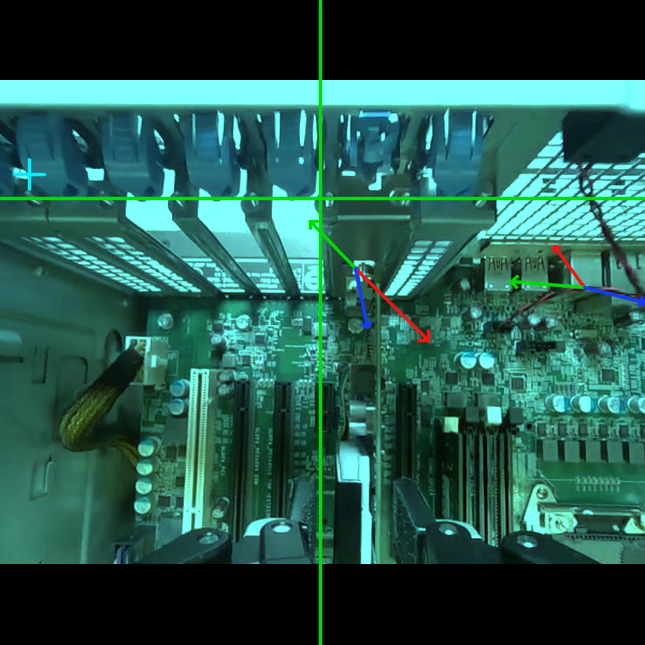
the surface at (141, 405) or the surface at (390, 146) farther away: surface at (141, 405)
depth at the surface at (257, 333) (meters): 0.222
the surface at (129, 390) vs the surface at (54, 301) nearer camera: surface at (54, 301)
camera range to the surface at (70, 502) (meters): 0.172
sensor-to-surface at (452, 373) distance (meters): 0.215
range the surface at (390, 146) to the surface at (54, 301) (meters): 0.138
